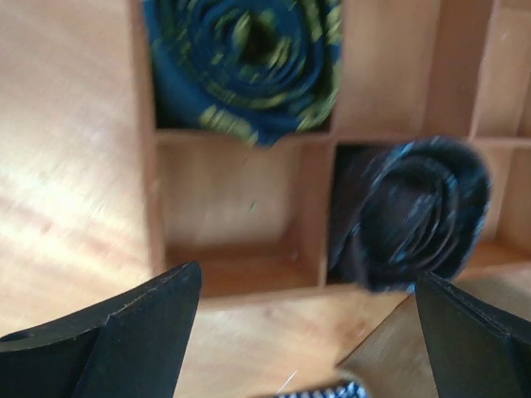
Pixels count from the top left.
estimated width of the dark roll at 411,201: 8.5 cm.
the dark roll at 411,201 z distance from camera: 19.4 cm.
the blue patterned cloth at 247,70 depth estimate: 16.6 cm.
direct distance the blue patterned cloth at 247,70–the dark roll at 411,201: 10.3 cm.
